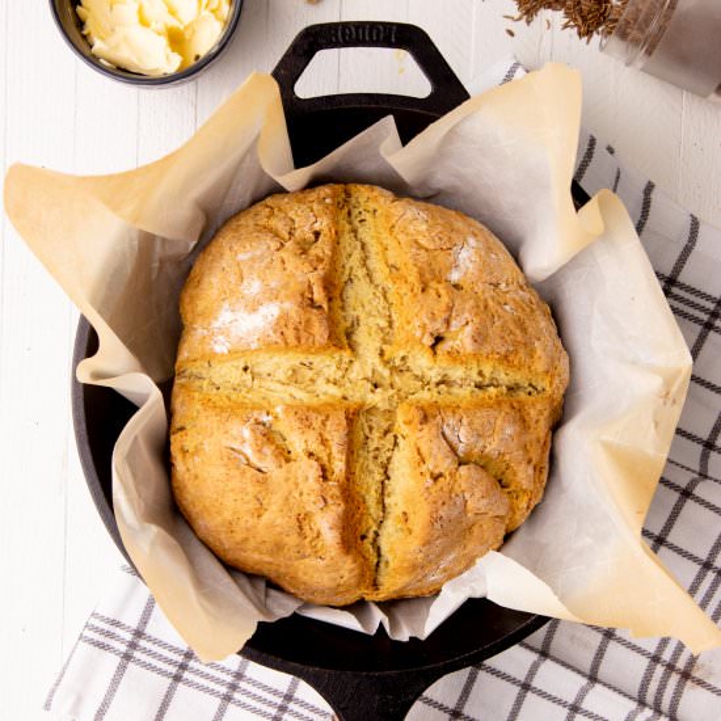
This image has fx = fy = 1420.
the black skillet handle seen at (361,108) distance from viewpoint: 31.2 inches.
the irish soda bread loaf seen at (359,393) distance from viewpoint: 29.7 inches.
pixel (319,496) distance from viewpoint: 29.1 inches.
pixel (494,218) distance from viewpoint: 32.5 inches.
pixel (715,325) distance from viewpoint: 34.5 inches.
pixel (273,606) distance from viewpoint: 30.9 inches.
